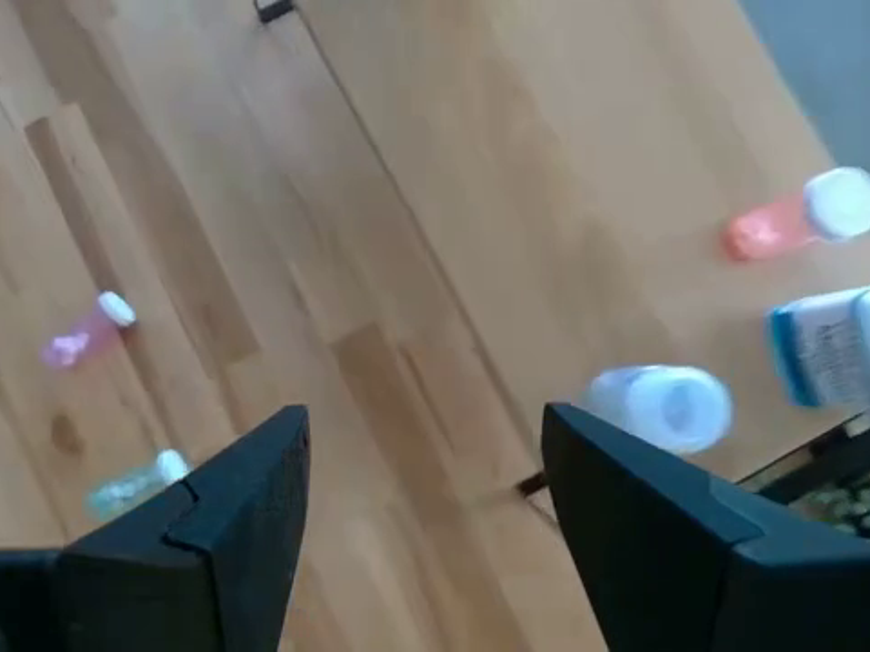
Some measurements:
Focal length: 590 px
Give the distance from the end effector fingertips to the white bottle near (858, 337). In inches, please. Approximately 8.1in.
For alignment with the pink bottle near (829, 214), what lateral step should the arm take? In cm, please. Should be 16.0cm to the right.
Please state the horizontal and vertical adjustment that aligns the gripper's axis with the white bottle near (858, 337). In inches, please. You'd move 6.8in to the right and 1.0in down.
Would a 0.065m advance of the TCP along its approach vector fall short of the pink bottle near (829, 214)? Yes
